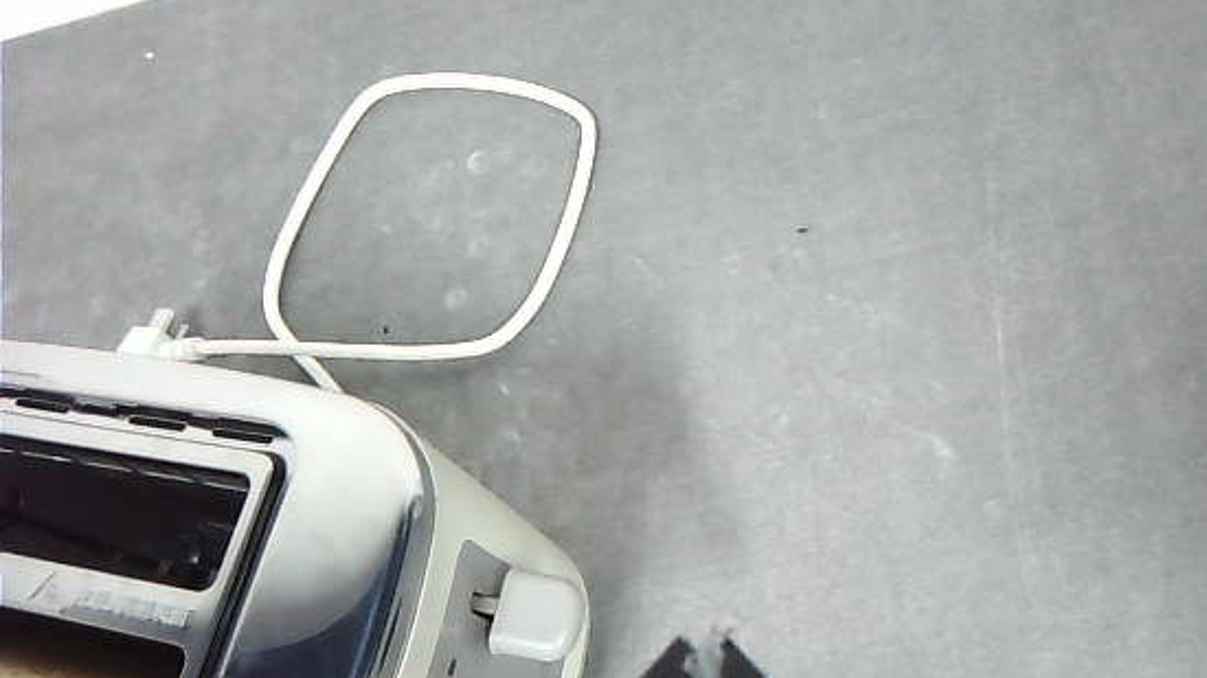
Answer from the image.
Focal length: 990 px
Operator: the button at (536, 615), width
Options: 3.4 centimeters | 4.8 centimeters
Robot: 3.4 centimeters
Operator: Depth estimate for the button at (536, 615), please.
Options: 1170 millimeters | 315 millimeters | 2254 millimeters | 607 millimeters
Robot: 315 millimeters
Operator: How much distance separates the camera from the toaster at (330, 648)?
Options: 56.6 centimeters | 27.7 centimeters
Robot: 27.7 centimeters
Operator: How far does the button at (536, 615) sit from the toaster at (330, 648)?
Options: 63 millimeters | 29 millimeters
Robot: 63 millimeters
